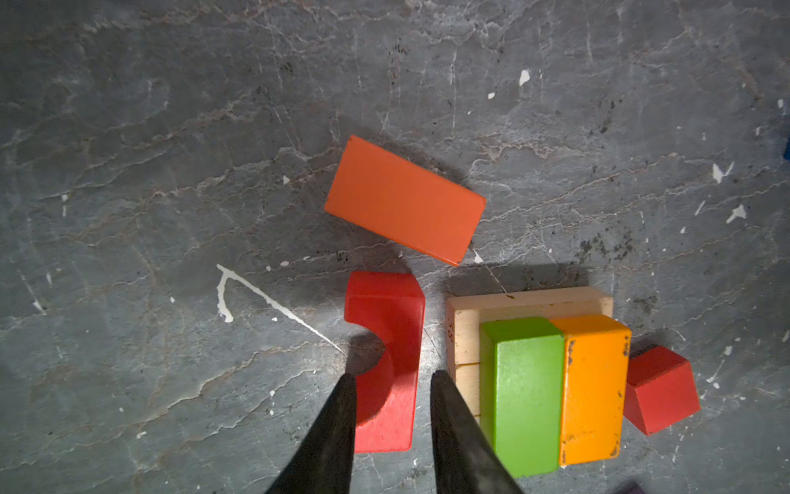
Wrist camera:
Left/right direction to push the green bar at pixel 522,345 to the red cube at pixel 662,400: right.
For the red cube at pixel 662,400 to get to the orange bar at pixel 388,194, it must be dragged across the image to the left.
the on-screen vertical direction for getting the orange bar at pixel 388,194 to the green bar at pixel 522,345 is down
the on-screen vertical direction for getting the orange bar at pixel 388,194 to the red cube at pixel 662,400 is down
